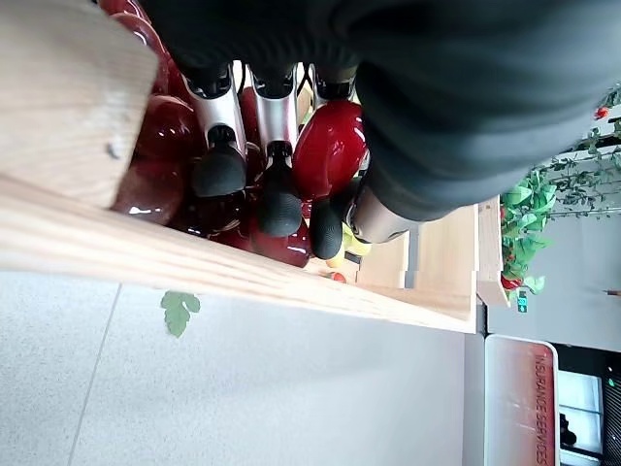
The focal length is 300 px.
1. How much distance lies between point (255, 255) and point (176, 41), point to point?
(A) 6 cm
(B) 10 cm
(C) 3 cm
A
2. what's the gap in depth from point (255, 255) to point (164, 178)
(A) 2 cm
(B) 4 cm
A
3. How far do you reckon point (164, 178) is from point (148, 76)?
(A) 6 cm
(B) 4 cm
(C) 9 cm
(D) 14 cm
B
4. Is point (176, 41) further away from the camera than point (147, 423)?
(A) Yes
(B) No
B
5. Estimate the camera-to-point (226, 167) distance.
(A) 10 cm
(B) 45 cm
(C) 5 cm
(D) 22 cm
A
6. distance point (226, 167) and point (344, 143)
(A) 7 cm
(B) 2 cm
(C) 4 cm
C
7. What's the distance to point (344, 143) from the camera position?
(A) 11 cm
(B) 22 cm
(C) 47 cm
A
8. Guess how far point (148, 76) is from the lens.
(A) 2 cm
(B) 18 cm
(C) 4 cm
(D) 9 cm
D
